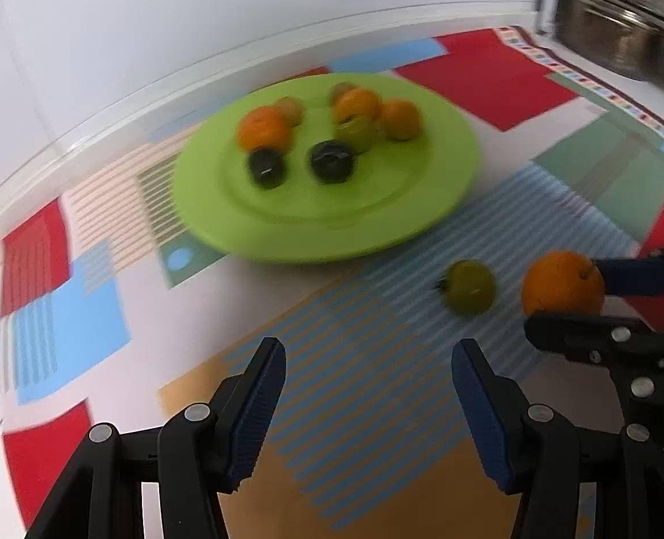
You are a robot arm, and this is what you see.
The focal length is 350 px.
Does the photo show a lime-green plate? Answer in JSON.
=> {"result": true}
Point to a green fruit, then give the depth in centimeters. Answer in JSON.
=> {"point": [469, 286], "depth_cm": 15.4}
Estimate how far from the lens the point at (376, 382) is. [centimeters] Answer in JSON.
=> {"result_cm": 15.5}
